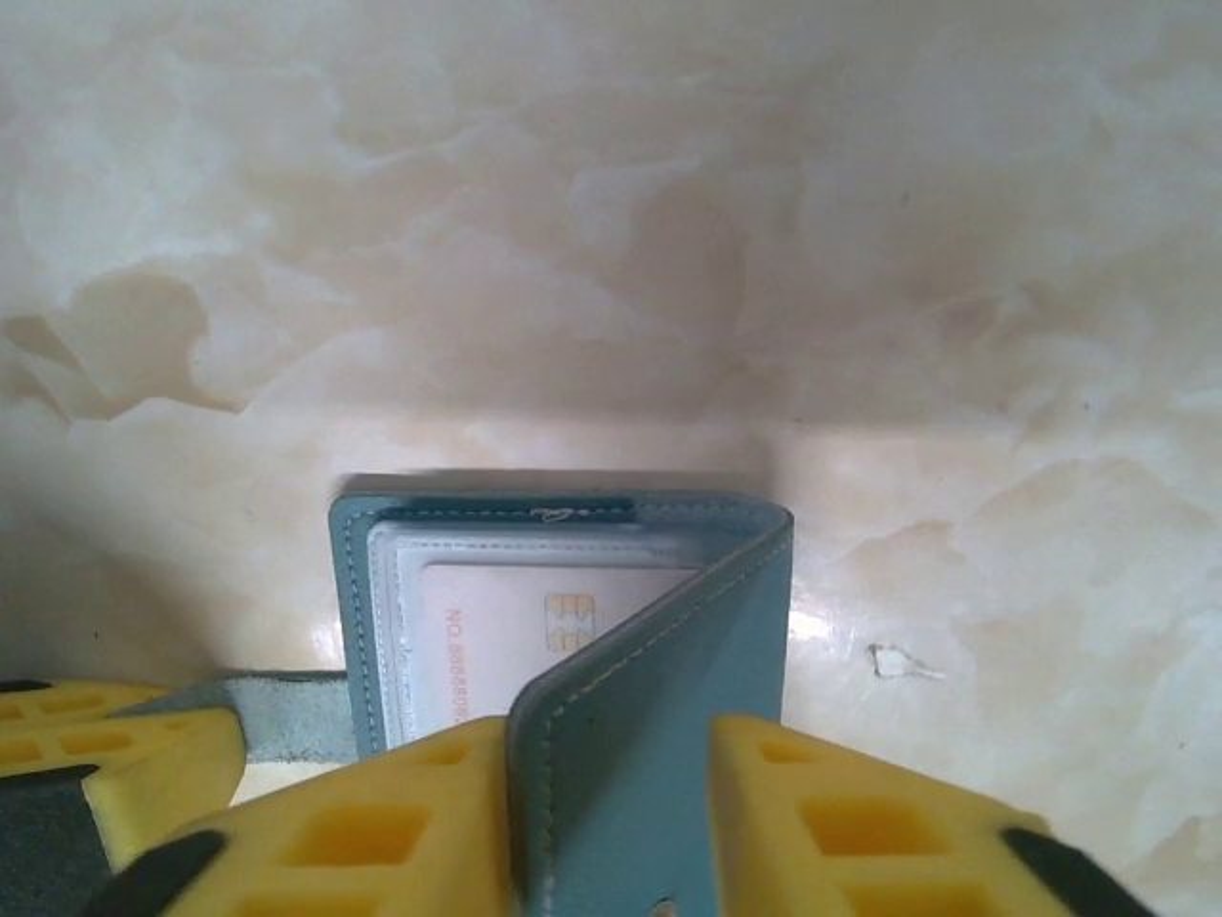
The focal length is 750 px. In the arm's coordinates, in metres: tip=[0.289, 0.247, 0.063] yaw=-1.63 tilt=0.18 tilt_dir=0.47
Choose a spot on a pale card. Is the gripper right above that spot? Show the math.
Pale card: at (501, 637)
Where the gripper would land: (616, 750)
Error right in the picture ≈ -0.025 m
Error up in the picture ≈ -0.012 m (as if seen from straight overhead; perspective puts the point's pixel above the landing spot)
Picture right, in the arm's axes = (cos(yaw), sin(yaw)) = (cos(-1.63), sin(-1.63)) = (-0.059, -0.998)
Picture up, in the arm's axes = (-sin(yaw), cos(yaw)) = (0.998, -0.059)
Move = error right × picture right + error up × picture up = -0.025 × (-0.059, -0.998) + (-0.012) × (0.998, -0.059) = (-0.011, 0.026) m
Goal = tip + move = (0.289, 0.247) + (-0.011, 0.026) = (0.278, 0.273) m
Distance to move = √((-0.011)² + 0.026²) = 0.028 m
Lined up (within 0.02 m)? 0.028 ≥ 0.02, so no
